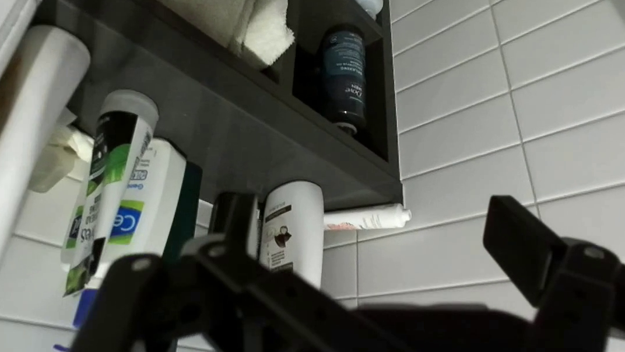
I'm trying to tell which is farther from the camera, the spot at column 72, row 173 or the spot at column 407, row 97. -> spot at column 407, row 97
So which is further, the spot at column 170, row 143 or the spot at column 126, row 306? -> spot at column 170, row 143
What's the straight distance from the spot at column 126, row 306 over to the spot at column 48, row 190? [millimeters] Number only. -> 403
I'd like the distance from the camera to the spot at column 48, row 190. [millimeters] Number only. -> 424
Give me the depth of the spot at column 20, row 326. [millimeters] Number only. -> 379
